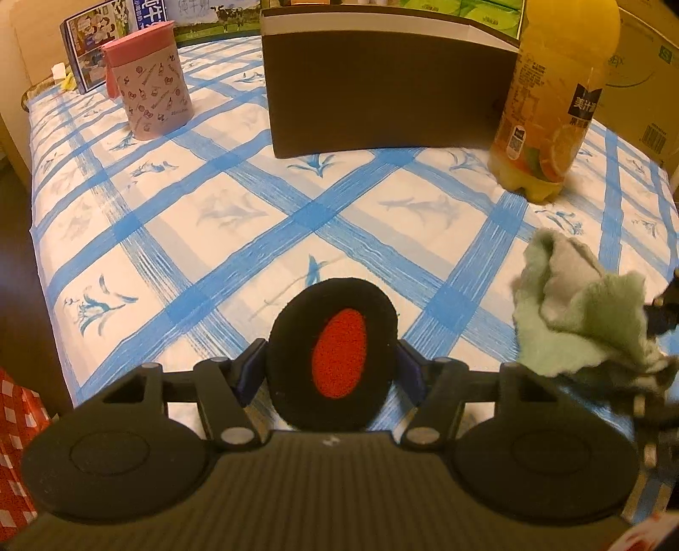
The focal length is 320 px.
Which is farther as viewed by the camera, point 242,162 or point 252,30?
point 252,30

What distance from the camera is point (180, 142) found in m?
0.307

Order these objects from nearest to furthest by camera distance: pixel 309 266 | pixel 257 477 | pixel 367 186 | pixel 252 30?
pixel 257 477 → pixel 309 266 → pixel 367 186 → pixel 252 30

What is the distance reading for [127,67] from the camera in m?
0.243

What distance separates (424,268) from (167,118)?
1.099 feet

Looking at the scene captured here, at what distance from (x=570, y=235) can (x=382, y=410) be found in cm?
23.7

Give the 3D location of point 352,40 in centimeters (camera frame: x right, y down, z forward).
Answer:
(1.6, -17.6, 19.7)

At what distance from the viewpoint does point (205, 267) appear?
20.4 cm

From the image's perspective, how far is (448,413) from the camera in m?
0.066

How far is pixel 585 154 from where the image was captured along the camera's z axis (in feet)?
1.089

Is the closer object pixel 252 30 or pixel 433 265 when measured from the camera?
pixel 433 265

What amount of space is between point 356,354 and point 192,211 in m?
0.178

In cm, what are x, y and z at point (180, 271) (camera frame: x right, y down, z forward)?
(-10.5, 0.2, 20.2)

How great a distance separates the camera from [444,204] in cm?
24.6

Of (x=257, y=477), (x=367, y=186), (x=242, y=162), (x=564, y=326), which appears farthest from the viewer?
(x=242, y=162)

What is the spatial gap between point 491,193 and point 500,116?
0.094m

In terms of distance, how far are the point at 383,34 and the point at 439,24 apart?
308 mm

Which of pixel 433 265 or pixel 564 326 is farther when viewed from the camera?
pixel 433 265

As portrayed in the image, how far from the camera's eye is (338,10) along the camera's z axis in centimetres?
34.6

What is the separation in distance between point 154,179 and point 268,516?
306mm

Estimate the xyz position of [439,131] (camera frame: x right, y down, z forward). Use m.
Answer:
(0.108, -0.137, 0.281)

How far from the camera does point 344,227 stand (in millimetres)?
227

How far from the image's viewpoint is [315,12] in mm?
344
